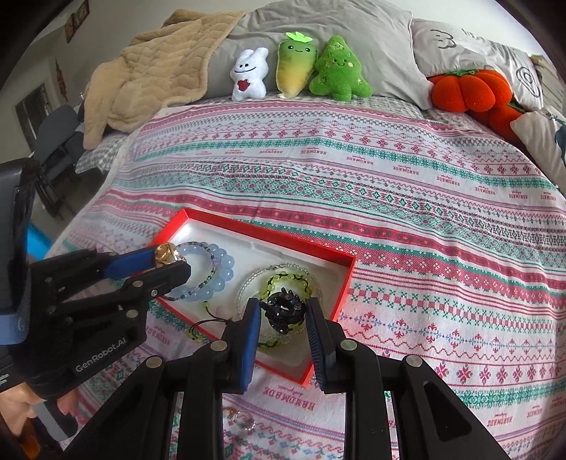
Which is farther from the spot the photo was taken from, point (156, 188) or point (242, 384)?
point (156, 188)
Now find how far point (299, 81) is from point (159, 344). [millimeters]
646mm
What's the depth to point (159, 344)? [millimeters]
177mm
